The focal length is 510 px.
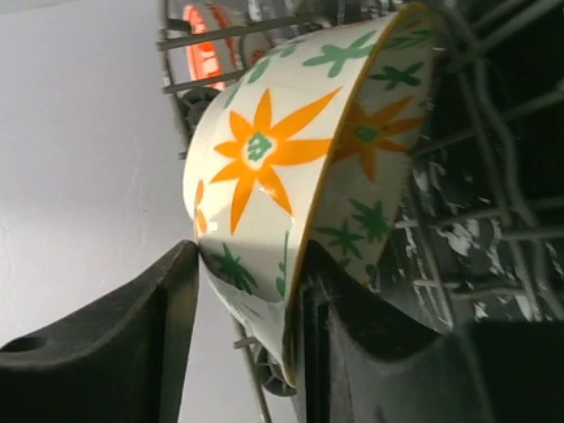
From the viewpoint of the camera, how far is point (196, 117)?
0.778ft

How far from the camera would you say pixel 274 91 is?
0.129 meters

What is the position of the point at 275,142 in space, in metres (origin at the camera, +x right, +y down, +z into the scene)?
(-0.002, -0.017, 0.123)

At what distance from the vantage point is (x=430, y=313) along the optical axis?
25.6cm

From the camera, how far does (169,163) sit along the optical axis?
30.73 inches

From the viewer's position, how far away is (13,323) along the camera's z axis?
73.3 cm

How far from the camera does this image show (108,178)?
760 mm

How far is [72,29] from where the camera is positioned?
29.24 inches

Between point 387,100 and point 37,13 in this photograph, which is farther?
point 37,13

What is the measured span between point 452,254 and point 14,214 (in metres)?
0.687

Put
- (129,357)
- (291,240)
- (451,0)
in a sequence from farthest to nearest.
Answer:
(451,0), (291,240), (129,357)

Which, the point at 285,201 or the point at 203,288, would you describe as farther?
the point at 203,288

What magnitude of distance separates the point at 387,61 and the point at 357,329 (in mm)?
101

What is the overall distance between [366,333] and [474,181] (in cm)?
12.8

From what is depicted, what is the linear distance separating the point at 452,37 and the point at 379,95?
38mm

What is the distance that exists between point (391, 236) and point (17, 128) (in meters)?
0.649

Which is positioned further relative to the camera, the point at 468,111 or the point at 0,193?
the point at 0,193

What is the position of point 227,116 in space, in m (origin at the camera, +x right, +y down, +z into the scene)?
(-0.015, -0.026, 0.140)

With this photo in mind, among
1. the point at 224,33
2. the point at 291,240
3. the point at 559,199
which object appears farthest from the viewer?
the point at 224,33

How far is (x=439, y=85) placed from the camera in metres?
0.190

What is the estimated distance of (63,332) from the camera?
0.257 feet

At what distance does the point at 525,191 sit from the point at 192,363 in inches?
27.91

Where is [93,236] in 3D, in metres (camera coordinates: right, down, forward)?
(-0.281, 0.036, 0.757)
